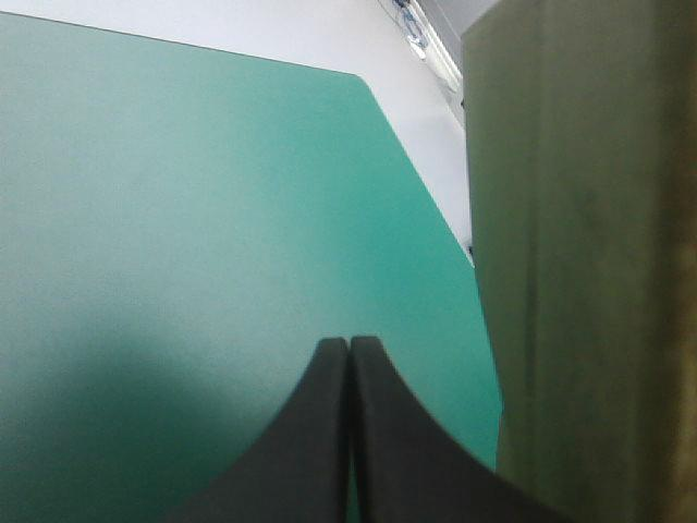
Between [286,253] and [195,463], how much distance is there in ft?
0.75

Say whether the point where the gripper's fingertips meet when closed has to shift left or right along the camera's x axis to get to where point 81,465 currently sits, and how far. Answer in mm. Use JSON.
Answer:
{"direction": "left", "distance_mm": 156}

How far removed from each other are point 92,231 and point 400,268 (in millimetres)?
396

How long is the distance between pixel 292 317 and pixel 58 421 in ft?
0.73

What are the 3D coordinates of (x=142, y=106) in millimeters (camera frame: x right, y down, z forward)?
(-189, -120, 506)

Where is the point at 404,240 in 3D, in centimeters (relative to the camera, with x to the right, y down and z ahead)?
(8.4, 0.8, 74.3)

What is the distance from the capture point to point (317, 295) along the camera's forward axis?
0.55 m

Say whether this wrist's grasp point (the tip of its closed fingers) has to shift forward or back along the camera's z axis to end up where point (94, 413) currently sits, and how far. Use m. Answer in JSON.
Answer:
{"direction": "forward", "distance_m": 0.220}

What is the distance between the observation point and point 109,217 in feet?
1.37

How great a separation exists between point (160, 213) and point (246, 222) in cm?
9.3

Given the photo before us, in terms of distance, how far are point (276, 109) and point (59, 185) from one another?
323mm

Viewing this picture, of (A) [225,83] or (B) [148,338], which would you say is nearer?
(B) [148,338]

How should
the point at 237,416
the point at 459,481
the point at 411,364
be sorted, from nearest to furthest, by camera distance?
the point at 459,481, the point at 237,416, the point at 411,364

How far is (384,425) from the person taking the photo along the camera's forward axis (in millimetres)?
81

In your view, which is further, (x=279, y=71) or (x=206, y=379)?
(x=279, y=71)

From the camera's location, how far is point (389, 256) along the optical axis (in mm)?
693

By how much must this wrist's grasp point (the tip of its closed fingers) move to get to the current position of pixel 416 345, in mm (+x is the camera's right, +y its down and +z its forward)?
(84, 100, 514)

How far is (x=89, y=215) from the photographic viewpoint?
40.7cm

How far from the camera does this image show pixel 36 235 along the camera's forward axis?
0.37 meters

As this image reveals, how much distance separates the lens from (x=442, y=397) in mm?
620

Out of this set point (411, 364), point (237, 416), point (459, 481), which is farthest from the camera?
point (411, 364)

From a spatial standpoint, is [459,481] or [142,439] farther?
[142,439]

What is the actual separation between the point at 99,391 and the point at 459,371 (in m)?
0.45

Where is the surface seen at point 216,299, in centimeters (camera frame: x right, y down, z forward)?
(-10.7, 5.4, 45.3)

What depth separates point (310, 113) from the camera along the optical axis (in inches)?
28.84

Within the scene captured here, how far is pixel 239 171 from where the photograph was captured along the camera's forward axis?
1.833ft

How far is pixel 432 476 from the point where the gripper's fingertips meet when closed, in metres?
0.05
